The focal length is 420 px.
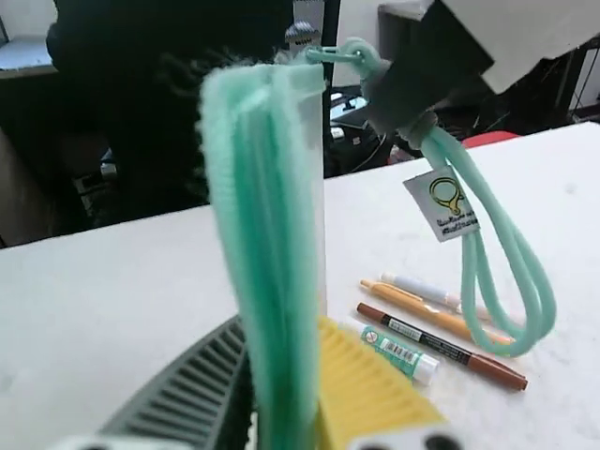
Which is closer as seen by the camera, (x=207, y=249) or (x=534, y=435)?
(x=534, y=435)

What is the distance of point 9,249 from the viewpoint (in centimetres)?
47.5

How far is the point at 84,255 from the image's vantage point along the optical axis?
46.3 cm

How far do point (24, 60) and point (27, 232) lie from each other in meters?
0.54

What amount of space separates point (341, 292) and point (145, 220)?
0.26 metres

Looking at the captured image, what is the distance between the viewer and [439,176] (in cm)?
15.9

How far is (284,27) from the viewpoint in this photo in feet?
2.40

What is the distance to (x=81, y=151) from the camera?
136.3cm

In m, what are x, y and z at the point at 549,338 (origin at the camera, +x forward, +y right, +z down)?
(0.341, 0.200, 0.090)

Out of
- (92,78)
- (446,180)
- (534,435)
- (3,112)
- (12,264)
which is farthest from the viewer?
(3,112)

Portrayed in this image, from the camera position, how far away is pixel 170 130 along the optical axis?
759mm

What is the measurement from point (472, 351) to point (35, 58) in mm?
1421

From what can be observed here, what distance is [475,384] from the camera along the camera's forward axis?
0.31 metres

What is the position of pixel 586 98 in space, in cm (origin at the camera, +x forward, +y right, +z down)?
(191.2, 128.9, -57.7)

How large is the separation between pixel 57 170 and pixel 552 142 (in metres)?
1.37

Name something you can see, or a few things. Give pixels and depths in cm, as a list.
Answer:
- short white-and-green tube [398, 350]: 31.9 cm
- brown pen [441, 348]: 33.2 cm
- pale pen [422, 286]: 38.9 cm
- amber pen [412, 304]: 37.0 cm
- small white tag [442, 202]: 16.0 cm

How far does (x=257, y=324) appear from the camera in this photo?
0.331 feet

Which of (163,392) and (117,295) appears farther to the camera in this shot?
(117,295)
